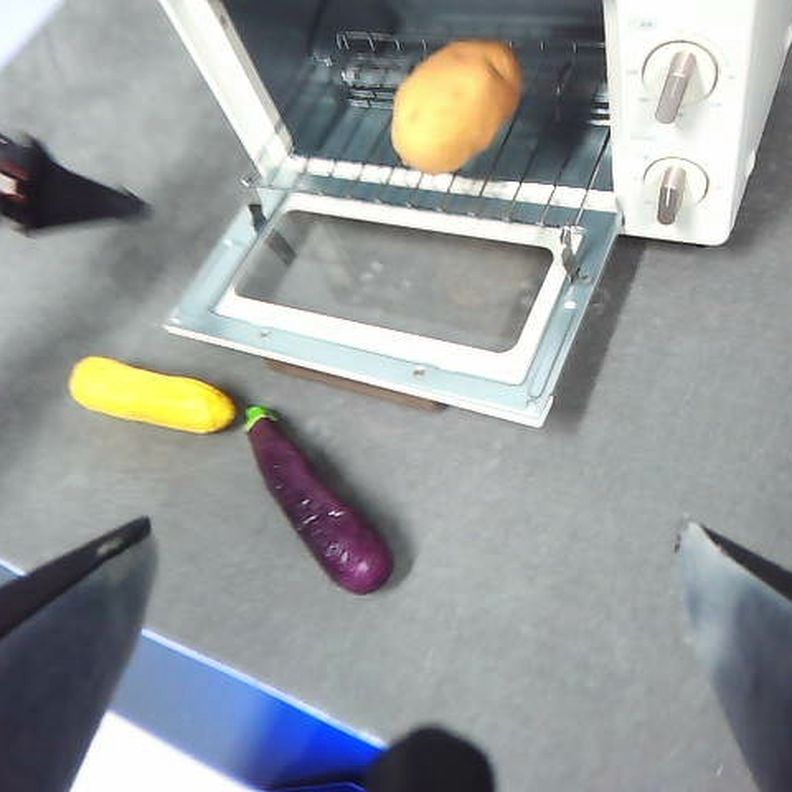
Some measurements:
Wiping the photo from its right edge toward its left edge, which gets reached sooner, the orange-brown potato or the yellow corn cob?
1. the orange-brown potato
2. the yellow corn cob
1
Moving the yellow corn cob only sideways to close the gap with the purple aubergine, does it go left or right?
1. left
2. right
2
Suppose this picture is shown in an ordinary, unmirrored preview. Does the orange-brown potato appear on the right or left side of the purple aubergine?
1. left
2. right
2
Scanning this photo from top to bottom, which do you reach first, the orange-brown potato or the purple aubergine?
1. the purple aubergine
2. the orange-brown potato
2
